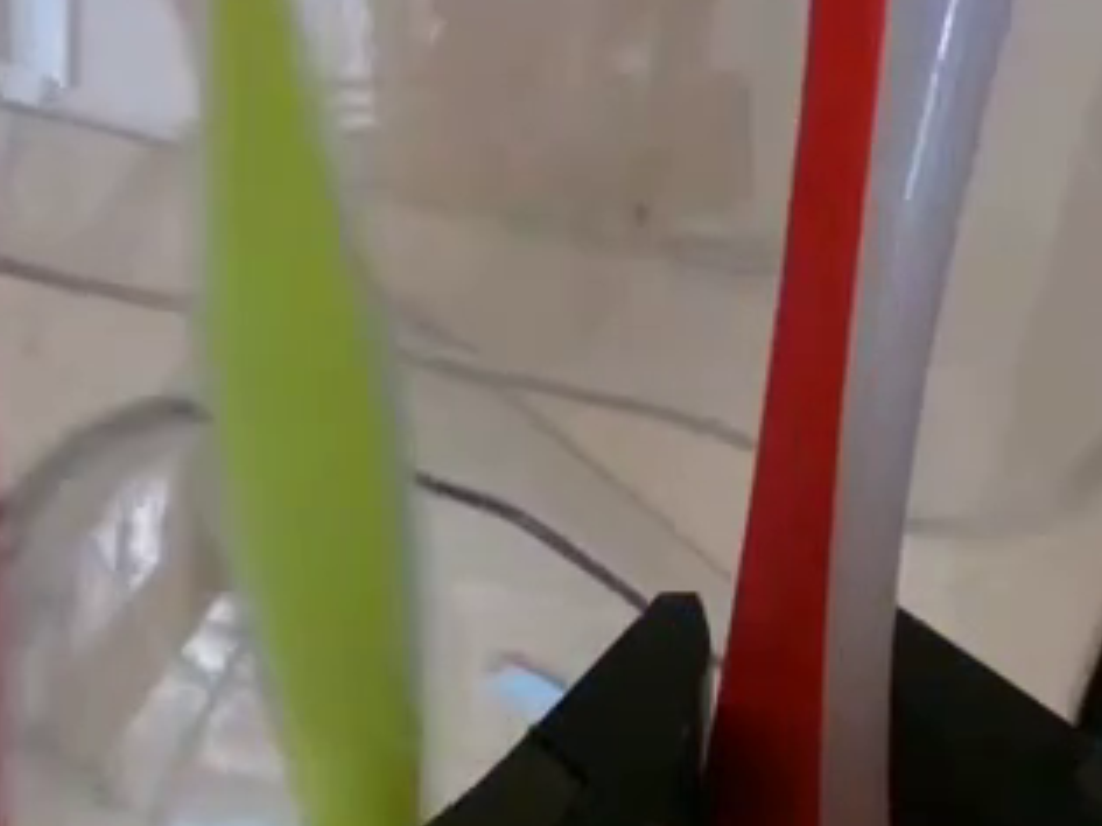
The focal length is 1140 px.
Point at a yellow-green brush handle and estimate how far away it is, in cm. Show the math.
Location: (295, 348)
Endpoints: (206, 351), (376, 325)
Apparent size = √((376 - 206)² + (351 - 325)²) = 172 px
Actual size ≈ 3.6 cm
Distance from the camera = focal length · actual size / apparent size = 1140 · 3.6 / 172 = 23.9 cm
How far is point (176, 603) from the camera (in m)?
0.255
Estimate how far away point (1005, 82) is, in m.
0.241
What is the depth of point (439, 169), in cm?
23.3
